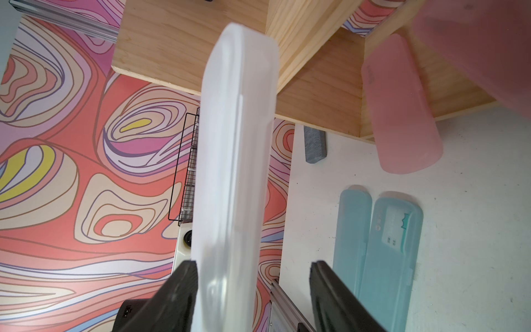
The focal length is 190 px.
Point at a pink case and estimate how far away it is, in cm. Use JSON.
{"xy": [404, 129], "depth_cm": 27.1}
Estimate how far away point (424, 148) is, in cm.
24.4
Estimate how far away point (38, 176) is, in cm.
54.9
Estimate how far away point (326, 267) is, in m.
0.082
